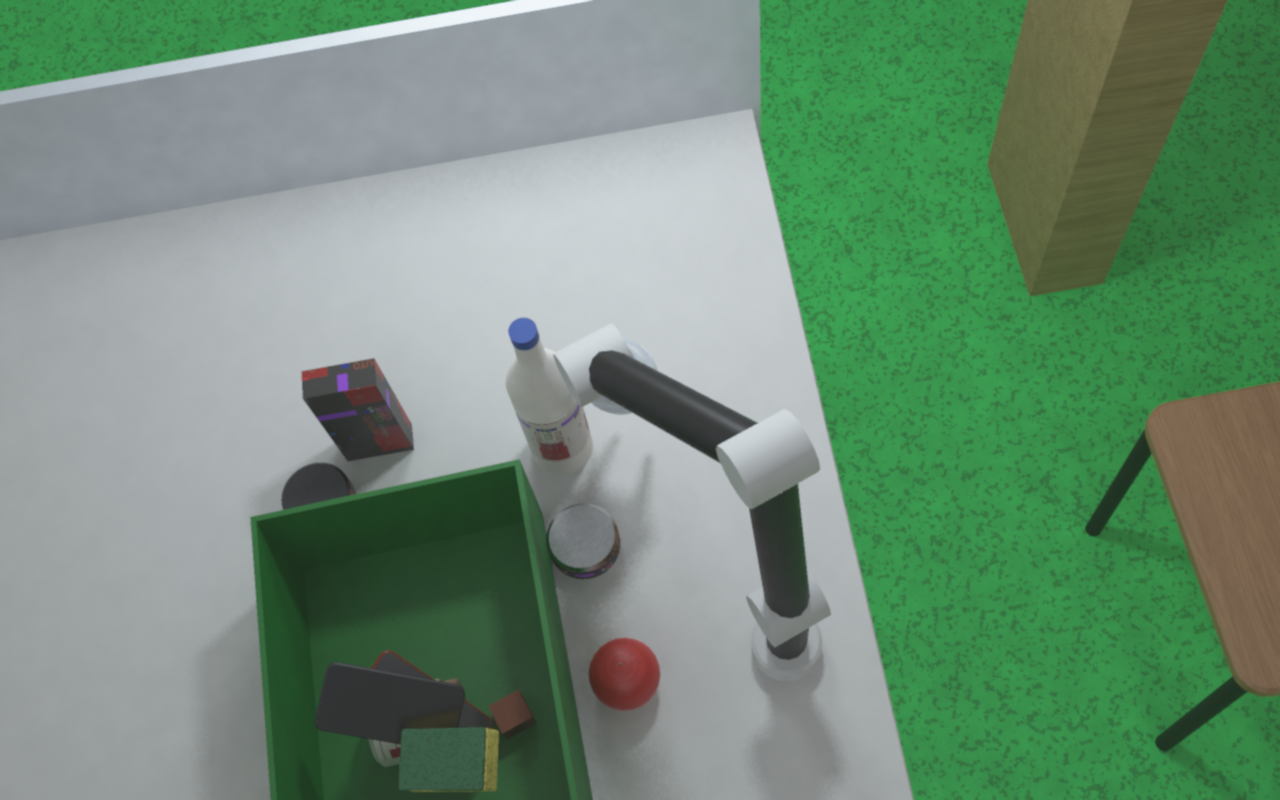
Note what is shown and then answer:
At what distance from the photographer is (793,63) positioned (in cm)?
289.7

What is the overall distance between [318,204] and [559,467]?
0.54 meters

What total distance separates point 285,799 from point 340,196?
2.761 ft

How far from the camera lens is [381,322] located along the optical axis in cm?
176.5

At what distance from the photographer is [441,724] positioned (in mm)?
1413

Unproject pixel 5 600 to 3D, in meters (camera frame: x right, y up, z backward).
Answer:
(-0.769, -0.243, -1.642)

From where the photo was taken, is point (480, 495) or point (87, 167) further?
point (87, 167)

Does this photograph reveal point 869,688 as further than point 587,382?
Yes

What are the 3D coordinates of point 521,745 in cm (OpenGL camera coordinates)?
(-13.2, -38.5, -151.0)

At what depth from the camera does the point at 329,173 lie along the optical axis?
1851 millimetres

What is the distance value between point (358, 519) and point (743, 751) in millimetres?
500

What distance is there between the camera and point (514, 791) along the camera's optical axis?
58.62 inches

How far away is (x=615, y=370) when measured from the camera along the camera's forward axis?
1282mm

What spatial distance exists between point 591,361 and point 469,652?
438 millimetres

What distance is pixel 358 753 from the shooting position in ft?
4.99

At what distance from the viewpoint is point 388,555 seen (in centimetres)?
162.1

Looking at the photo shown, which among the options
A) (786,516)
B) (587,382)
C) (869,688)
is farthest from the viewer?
(869,688)
